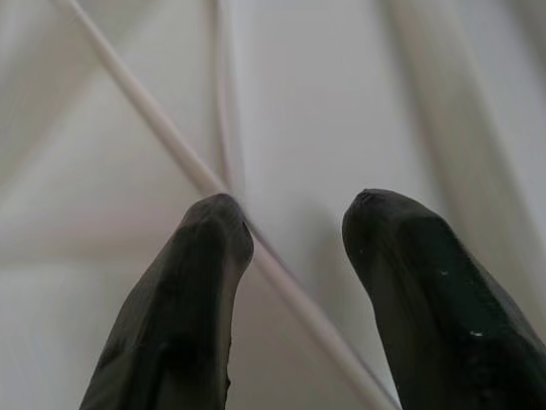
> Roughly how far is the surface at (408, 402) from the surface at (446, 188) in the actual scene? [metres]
0.081 metres or so.
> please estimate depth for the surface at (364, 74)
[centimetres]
Its depth is about 15.2 centimetres.
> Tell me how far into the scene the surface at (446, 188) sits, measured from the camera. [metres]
I'd say 0.133 metres.
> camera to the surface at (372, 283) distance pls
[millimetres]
Approximately 86 millimetres.
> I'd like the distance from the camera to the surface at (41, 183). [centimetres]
Maybe 13.1 centimetres.
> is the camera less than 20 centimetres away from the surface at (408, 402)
yes
